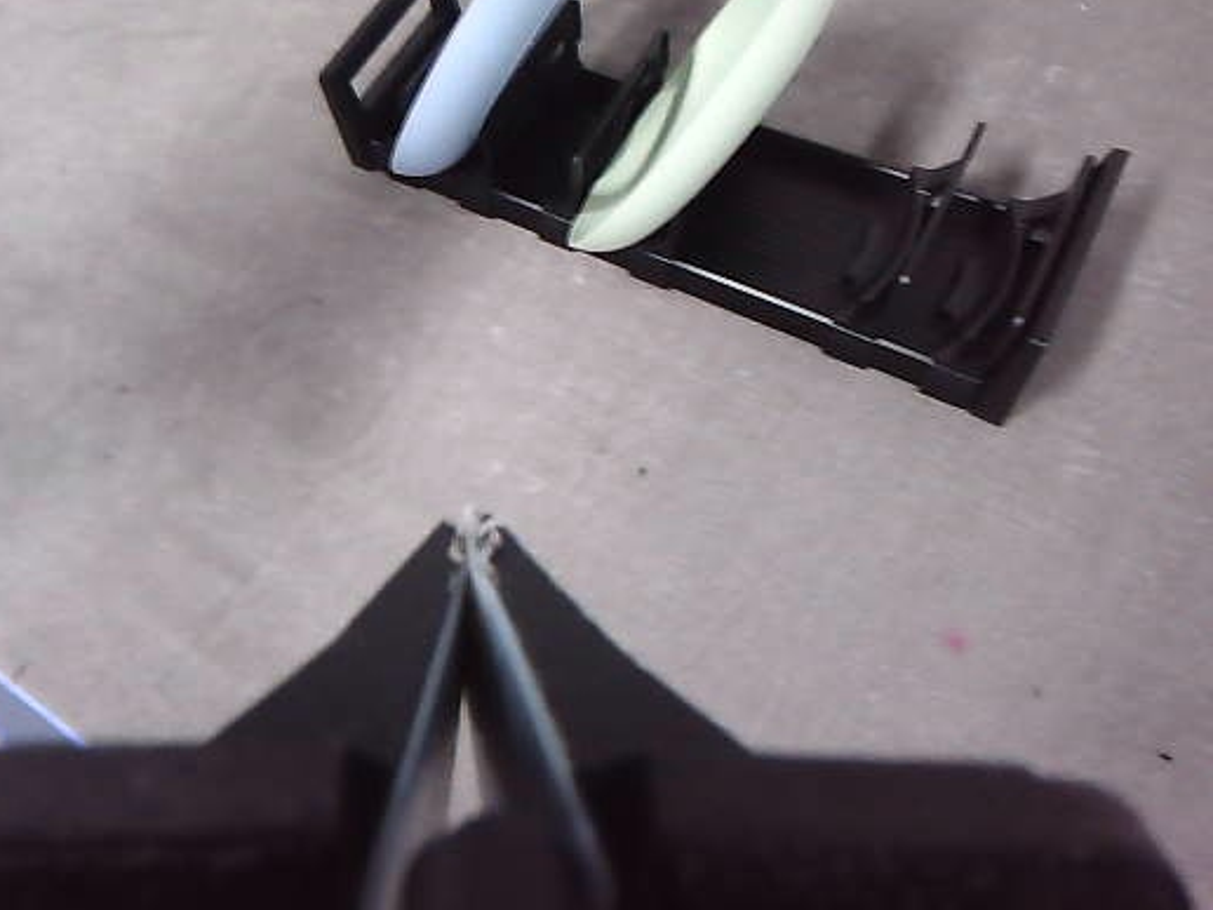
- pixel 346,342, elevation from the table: 0.0 inches
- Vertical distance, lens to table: 20.1 inches
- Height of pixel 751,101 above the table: 6.0 inches
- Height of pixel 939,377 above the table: 0.6 inches
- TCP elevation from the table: 15.1 inches
